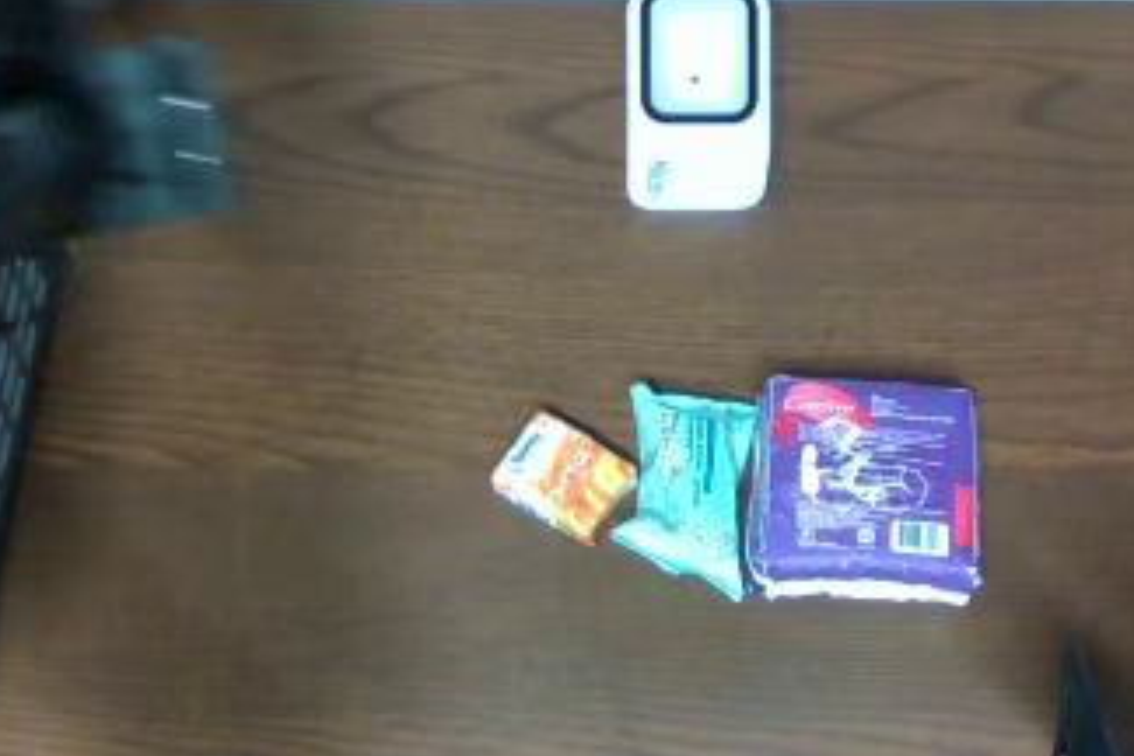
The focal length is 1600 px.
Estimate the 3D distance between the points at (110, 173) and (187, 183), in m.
0.030
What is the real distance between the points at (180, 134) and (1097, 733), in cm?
46.9
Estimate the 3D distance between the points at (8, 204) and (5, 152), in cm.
1.6
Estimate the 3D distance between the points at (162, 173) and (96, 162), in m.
0.028
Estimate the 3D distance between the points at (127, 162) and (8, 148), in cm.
13.0
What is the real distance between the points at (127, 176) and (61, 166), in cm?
5.5
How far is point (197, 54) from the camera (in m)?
0.634
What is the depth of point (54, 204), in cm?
57.5
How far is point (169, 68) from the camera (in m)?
0.637
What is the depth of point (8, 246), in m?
0.497
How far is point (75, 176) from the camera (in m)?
0.587
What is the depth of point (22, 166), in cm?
51.0
